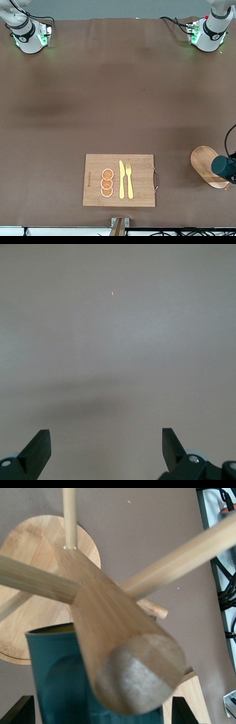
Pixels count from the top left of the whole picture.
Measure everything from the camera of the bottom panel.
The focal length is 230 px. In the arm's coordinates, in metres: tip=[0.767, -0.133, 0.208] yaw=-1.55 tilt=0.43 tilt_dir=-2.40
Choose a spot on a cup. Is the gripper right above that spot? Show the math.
Cup: pixel (68, 716)
Spot straight below the gripper: (69, 613)
Error right in the picture ~ -0.024 m
Error up in the picture ~ 0.050 m, after correcting for the viewing angle (in raw pixels, the point is below the landing spot)
Picture right, in the arm's axes = (cos(yaw), sin(yaw)) = (cos(-1.55), sin(-1.55)) = (0.021, -1.000)
Picture up, in the arm's axes = (-sin(yaw), cos(yaw)) = (1.000, 0.021)
Move = error right * picture right + error up * picture up = -0.024 * (0.021, -1.000) + 0.050 * (1.000, 0.021) = (0.049, 0.025) m
Target = tip + move = (0.767, -0.133) + (0.049, 0.025) = (0.816, -0.108) m
Distance to move = sqrt(0.049**2 + 0.025**2) = 0.055 m
Lined up (within 0.02 m)? 0.055 >= 0.02, so no
